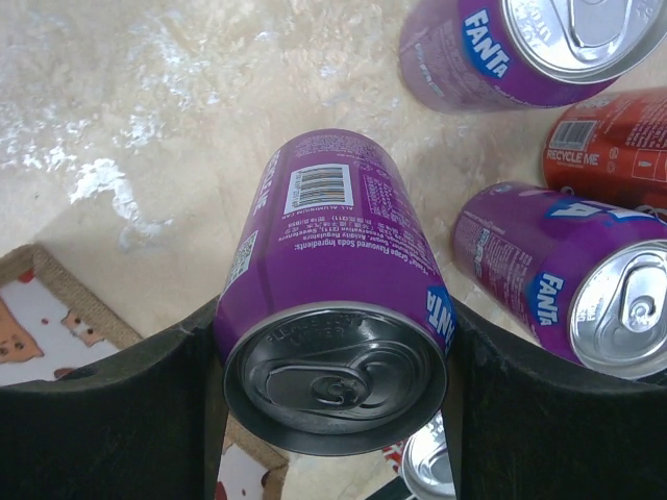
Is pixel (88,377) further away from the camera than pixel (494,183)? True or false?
false
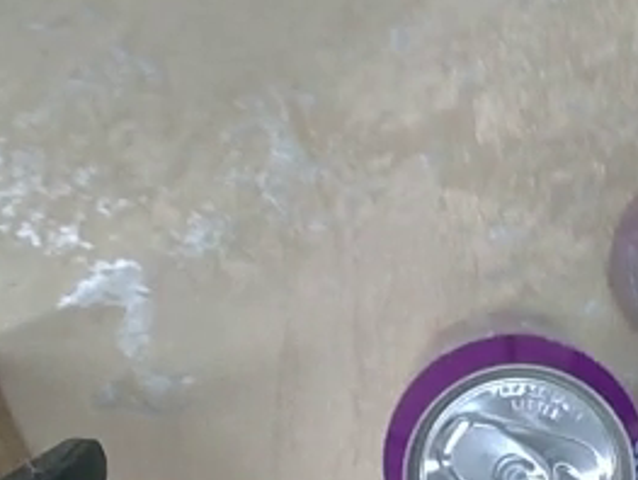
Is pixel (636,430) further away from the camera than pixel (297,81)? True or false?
false
